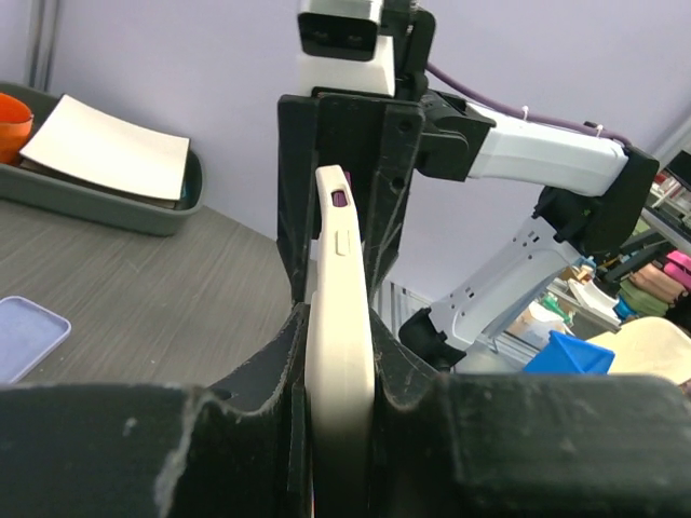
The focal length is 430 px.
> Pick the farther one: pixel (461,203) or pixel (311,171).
pixel (461,203)
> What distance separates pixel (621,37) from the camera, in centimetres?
about 65.5 centimeters
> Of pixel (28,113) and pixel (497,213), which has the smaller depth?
pixel (28,113)
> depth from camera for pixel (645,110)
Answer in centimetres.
about 70.7 centimeters
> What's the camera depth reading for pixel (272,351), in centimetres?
about 9.9 centimeters
